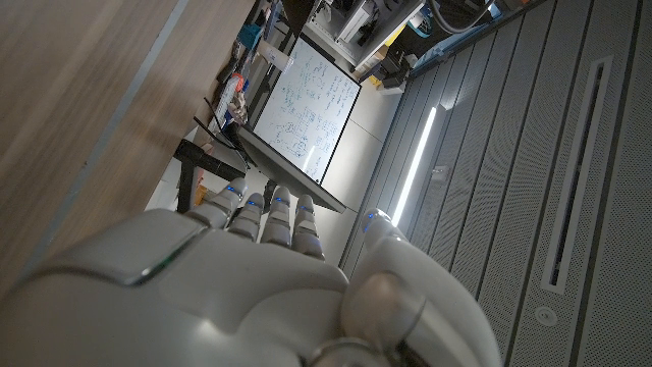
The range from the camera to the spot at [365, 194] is 2.827 m.
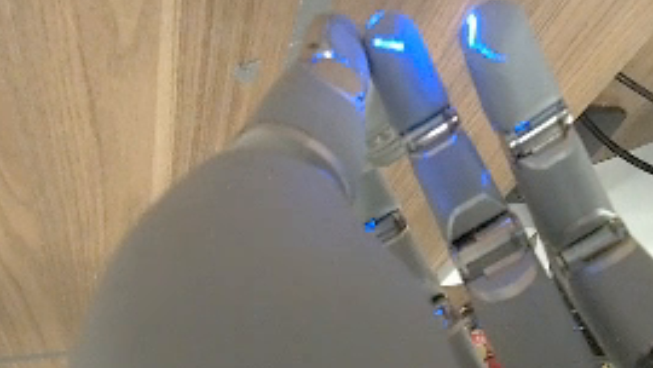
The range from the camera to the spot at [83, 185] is 0.409 m.
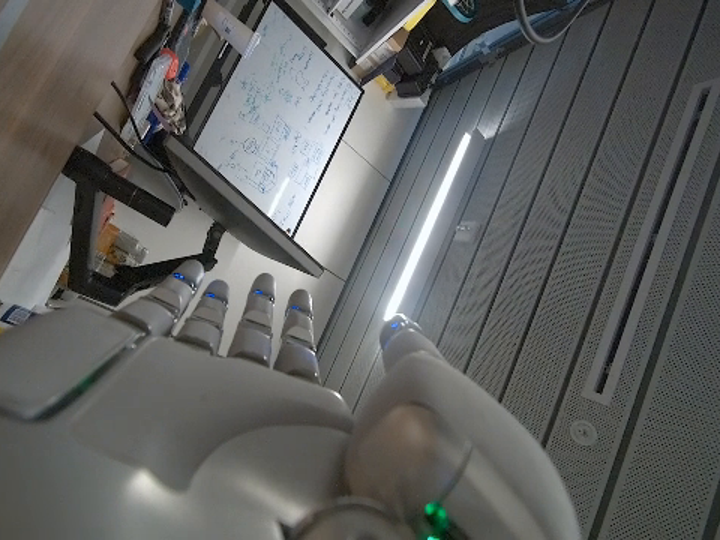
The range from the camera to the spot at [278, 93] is 2.085 m.
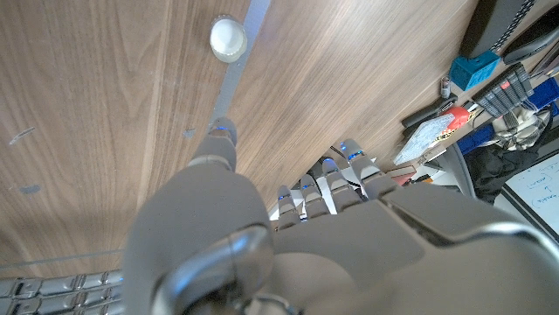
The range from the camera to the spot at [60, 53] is 0.179 m.
